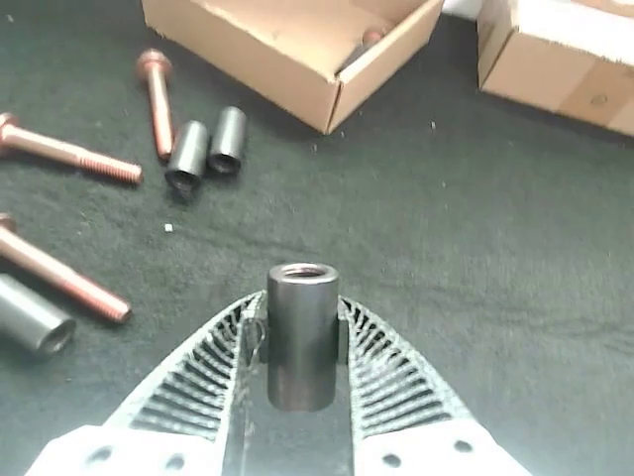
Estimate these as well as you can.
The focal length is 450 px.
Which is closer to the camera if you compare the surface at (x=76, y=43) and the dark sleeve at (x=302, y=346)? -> dark sleeve at (x=302, y=346)
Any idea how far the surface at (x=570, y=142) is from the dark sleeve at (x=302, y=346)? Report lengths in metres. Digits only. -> 0.295
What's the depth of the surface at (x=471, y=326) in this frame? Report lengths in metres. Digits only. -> 0.226
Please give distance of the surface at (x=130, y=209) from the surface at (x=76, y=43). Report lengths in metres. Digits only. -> 0.137
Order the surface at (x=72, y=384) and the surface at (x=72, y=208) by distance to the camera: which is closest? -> surface at (x=72, y=384)
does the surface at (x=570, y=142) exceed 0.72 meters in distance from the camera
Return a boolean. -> false
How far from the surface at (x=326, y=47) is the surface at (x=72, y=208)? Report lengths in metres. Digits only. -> 0.211
